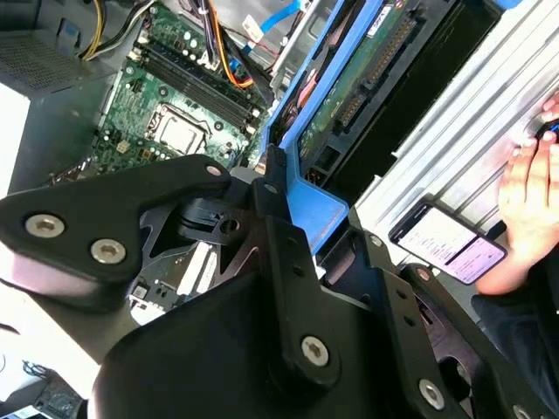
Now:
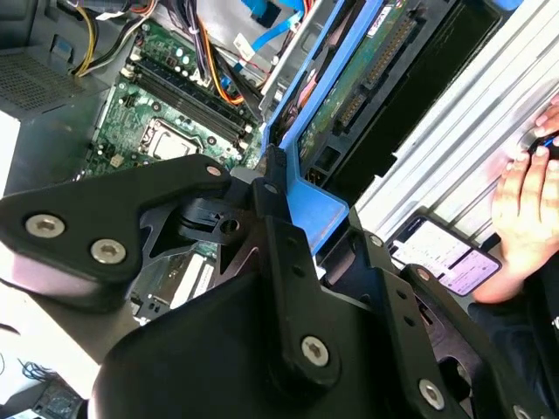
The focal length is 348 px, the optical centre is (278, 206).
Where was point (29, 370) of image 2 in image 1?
[30, 367]
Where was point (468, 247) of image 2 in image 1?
[474, 234]
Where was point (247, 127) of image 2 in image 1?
[255, 112]
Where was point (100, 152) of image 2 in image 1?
[106, 137]
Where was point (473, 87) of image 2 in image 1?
[481, 72]
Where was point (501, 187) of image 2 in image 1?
[508, 173]
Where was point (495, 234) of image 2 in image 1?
[501, 221]
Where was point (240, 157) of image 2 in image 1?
[247, 143]
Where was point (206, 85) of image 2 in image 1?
[214, 68]
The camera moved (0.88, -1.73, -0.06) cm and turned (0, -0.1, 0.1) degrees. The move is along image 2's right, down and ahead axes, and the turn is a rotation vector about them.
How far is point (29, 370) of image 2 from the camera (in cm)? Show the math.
In image 1: (30, 367)
Lens distortion: small
With the camera's turn undone = (30, 367) rotated by (0, 0.1, -0.1) degrees = (31, 367)
Disparity in y = 367 - 370 = -3 px, too small to triangulate
Depth by eye ~ 187.5 cm
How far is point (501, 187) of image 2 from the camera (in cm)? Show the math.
In image 1: (508, 173)
Lens distortion: small
With the camera's turn undone = (508, 173) rotated by (0, 0.1, -0.1) degrees = (509, 173)
Disparity in y = 173 - 187 = -14 px
Pixels from centre = 173 - 206 = -33 px
Depth = (focal length * move down - pixels from centre * move ahead) / disparity = (348 * (-1.73) - (-33) * (-0.06)) / (-14) = (-602.04 - 1.98) / (-14) = -604.02 / (-14) = 43.1 cm
